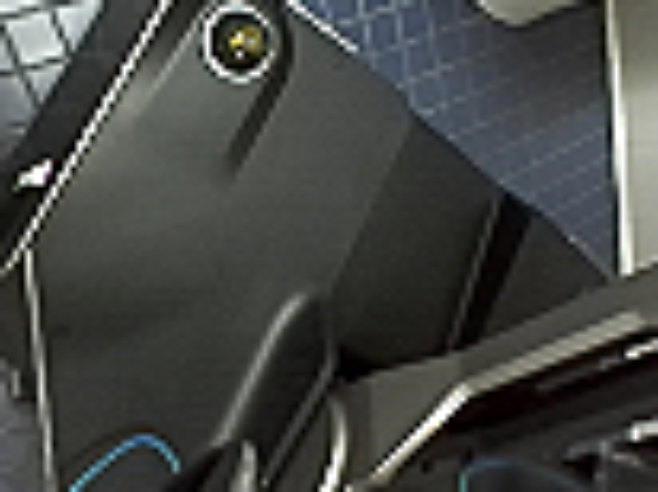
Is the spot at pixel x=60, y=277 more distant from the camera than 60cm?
No.

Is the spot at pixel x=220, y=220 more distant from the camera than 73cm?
No.

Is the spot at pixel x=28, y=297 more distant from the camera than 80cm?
No.

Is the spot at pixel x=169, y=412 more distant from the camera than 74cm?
No.

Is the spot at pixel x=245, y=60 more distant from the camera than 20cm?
Yes.

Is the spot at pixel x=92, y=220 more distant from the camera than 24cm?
Yes.

